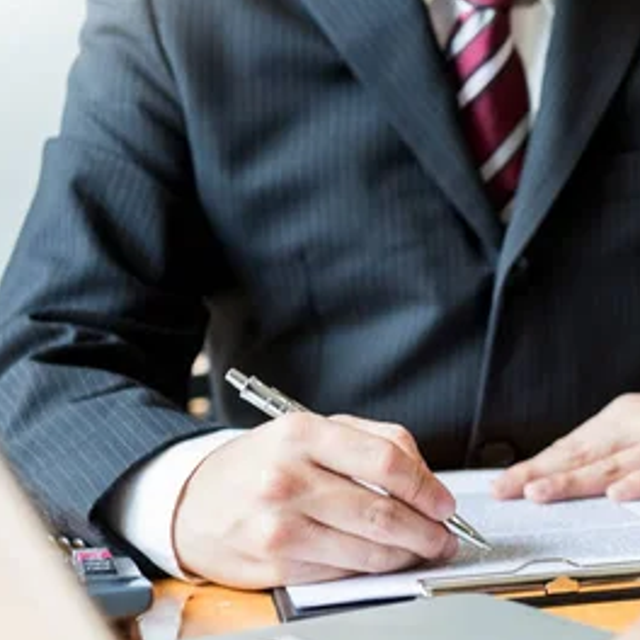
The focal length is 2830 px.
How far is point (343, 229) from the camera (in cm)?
159.8
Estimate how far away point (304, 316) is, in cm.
161.7
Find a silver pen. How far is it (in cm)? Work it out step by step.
Pixel: (289, 406)
Edge pixels: (226, 372), (488, 549)
Apparent span = √((488 - 226)² + (549 - 372)²) = 316 px
Real span ≈ 14.4 cm
Distance from the camera = focal length · real span / apparent span = 2830 · 14.4 / 316 = 129.0 cm
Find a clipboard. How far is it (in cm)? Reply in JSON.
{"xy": [563, 575], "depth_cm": 116.3}
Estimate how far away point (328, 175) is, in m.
1.59
